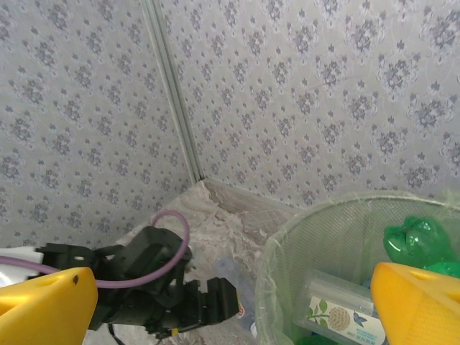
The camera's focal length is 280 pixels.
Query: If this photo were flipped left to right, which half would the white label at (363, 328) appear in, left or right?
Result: left
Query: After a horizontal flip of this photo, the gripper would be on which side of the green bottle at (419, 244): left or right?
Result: right
